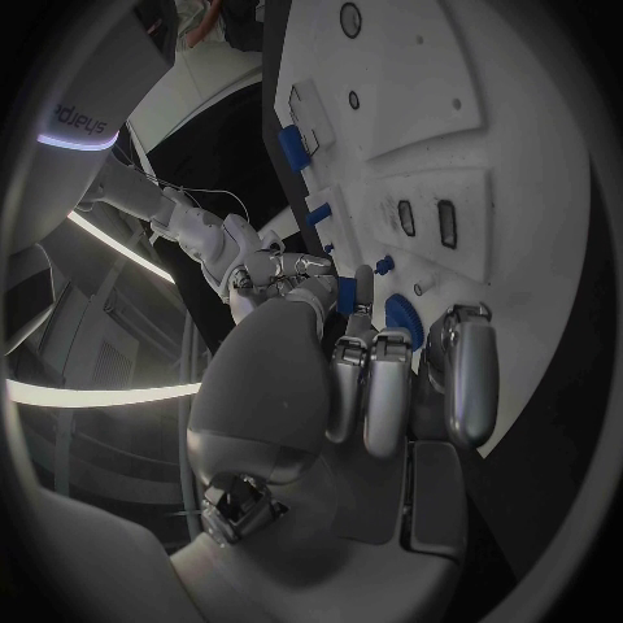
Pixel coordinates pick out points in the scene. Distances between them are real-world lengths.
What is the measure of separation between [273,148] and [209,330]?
1546 millimetres

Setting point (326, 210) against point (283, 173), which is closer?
point (326, 210)

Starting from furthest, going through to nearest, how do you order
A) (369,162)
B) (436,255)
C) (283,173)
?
(283,173)
(369,162)
(436,255)

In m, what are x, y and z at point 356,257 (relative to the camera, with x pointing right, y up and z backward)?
(0.060, 0.063, -0.243)

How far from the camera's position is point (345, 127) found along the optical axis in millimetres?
131

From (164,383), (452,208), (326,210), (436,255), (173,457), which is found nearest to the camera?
(452,208)

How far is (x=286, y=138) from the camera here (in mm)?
212

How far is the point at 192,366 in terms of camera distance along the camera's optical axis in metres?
2.755

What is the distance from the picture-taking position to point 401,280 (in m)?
0.172

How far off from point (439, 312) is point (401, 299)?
0.052 meters

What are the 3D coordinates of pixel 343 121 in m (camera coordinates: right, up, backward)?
(0.027, 0.144, -0.128)

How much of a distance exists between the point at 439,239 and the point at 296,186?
410 mm

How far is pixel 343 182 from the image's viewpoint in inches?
7.47

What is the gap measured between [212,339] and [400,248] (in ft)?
6.074

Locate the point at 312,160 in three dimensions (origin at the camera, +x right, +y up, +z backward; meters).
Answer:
(-0.003, 0.190, -0.238)

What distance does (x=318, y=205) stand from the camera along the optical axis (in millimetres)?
270

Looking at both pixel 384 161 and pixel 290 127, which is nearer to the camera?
pixel 384 161

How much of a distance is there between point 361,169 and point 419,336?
14.7cm

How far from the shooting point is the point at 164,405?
1.777 metres

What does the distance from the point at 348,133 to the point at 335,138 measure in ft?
0.104

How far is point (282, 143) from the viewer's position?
220mm

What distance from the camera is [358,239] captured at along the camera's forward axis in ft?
0.739

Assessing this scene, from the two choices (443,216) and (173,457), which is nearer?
(443,216)
